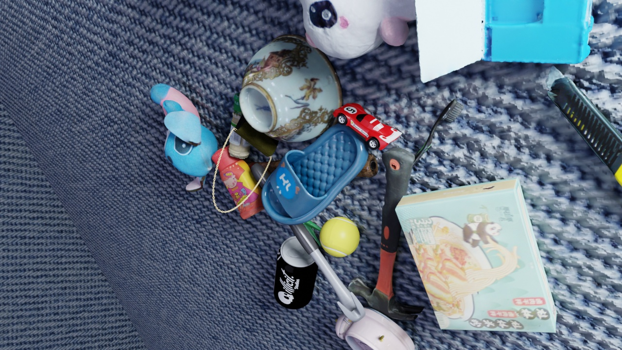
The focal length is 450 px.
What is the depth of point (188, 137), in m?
0.824
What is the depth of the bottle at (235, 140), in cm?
76.4
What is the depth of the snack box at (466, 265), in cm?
55.5
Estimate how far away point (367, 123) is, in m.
0.581
